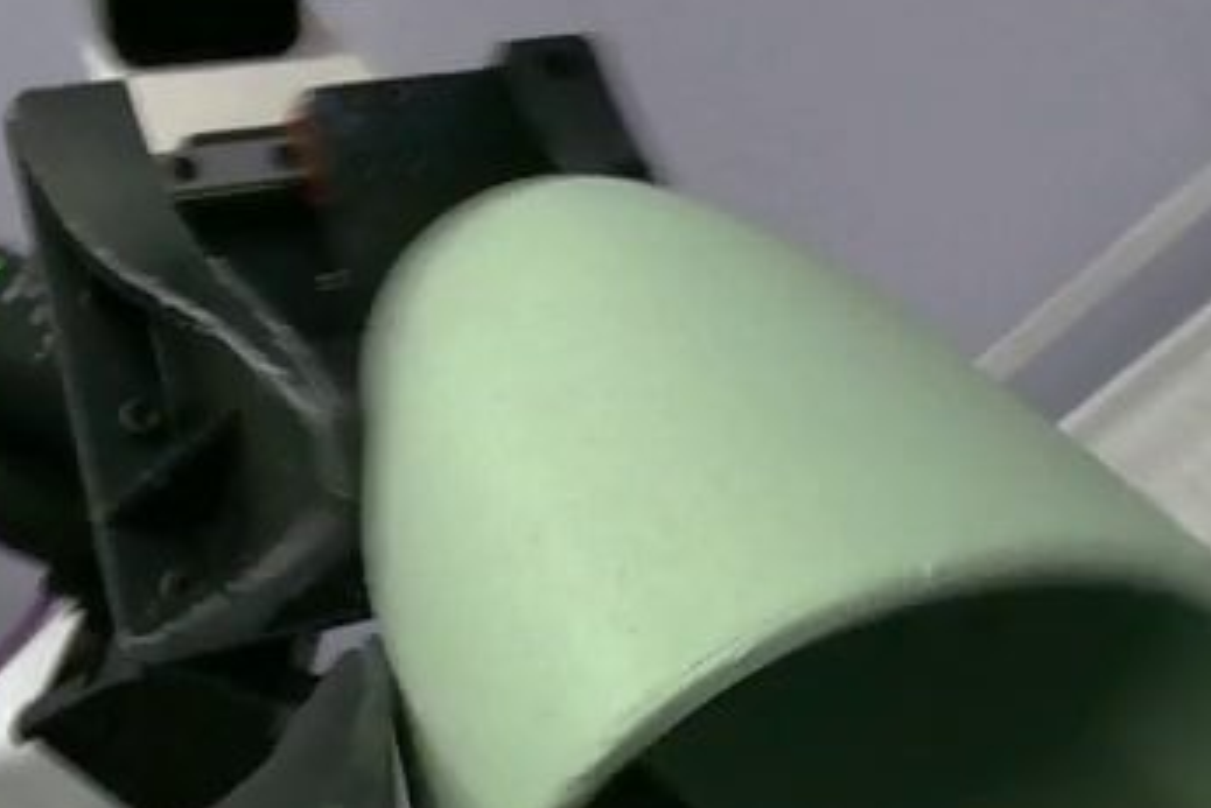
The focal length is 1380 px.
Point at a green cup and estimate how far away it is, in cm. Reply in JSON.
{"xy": [708, 519], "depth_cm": 10.4}
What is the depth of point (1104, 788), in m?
0.136
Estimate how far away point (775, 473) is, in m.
0.106
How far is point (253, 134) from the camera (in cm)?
26.2
